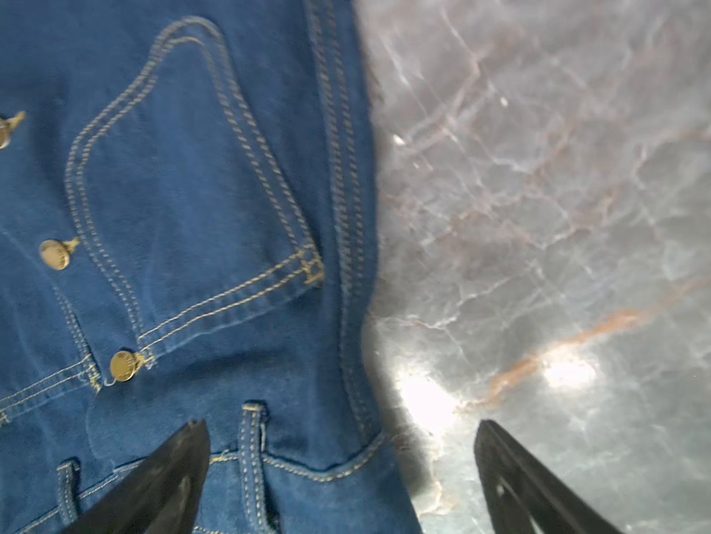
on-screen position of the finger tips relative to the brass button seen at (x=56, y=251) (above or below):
Below.
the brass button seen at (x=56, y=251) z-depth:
15.9 centimetres.
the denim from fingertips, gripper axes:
6.8 centimetres left; 7.2 centimetres up; 7.4 centimetres forward.
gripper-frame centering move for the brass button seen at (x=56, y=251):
15.5 centimetres left; 2.4 centimetres up.
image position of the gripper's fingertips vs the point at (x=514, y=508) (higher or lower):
Higher.
